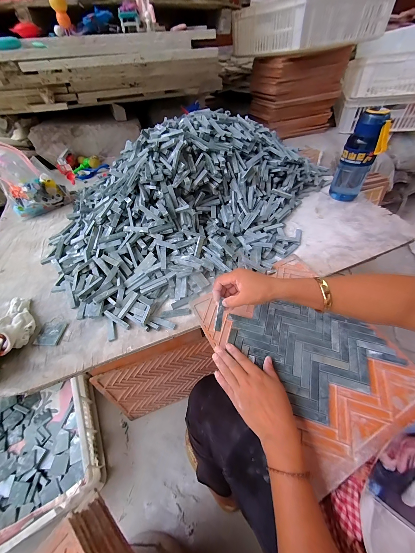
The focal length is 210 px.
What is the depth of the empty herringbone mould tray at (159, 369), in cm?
63.8
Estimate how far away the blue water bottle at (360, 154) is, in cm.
59.4
